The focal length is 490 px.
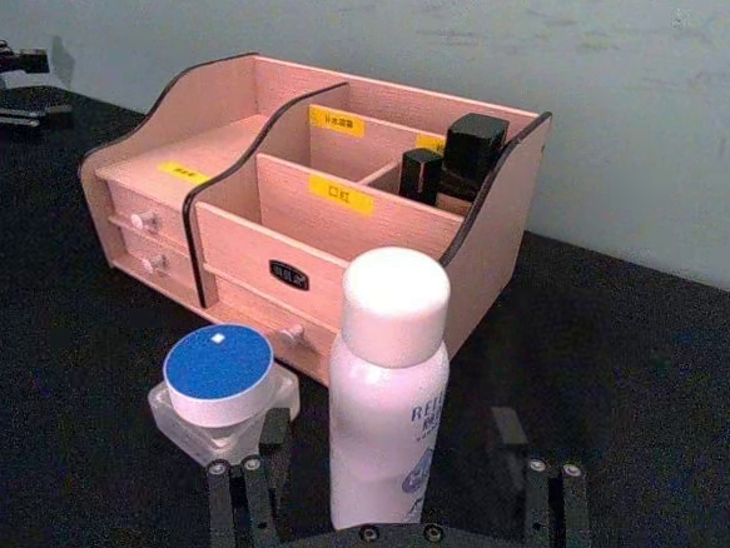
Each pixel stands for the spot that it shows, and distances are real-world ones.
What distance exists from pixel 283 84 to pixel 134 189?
17.3cm

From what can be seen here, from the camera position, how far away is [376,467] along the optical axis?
183 mm

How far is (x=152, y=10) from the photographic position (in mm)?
614

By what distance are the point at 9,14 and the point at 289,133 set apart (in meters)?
0.74

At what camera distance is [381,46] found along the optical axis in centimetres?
47.6

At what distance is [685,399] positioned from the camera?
1.007 feet

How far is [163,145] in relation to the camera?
0.40 meters

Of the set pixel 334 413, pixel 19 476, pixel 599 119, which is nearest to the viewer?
pixel 334 413

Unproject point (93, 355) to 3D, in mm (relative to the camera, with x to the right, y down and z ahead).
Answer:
(-178, 54, 323)

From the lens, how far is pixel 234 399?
0.23 meters

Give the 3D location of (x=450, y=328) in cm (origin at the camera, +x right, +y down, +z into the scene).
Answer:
(5.1, 3.2, 29.5)

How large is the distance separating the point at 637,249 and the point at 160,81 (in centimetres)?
62.5

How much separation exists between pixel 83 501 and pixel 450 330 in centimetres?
21.3

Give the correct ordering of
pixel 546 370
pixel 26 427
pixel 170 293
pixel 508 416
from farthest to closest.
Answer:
pixel 170 293
pixel 546 370
pixel 26 427
pixel 508 416

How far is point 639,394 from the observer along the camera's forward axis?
0.31m

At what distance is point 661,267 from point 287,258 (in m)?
0.34

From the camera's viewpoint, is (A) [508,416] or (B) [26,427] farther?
(B) [26,427]

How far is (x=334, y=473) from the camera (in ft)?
0.68

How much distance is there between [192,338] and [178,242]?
0.11m

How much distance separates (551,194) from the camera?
458 mm

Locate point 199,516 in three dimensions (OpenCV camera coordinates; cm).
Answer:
(-8.1, 11.8, 24.1)

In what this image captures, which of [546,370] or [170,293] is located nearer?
[546,370]

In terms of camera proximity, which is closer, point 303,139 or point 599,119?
point 303,139
